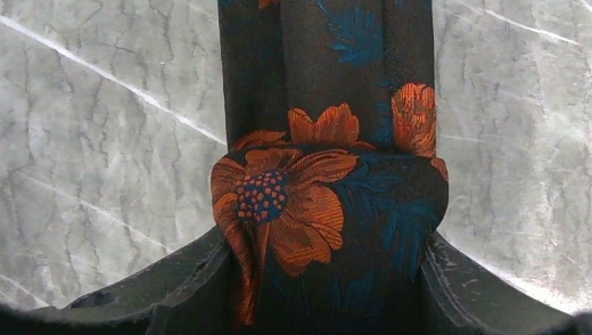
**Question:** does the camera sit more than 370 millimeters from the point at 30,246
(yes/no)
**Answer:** No.

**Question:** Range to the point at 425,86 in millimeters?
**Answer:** 148 millimeters.

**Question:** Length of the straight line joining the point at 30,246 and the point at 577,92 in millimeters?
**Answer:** 186 millimeters.

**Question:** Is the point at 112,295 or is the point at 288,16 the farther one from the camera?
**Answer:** The point at 288,16.

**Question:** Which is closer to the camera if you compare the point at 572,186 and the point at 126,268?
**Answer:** The point at 572,186.

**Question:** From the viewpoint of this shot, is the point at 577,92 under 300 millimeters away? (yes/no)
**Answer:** Yes.

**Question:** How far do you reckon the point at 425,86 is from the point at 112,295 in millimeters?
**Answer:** 104 millimeters.

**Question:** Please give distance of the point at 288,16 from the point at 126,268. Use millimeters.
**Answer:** 96 millimeters.

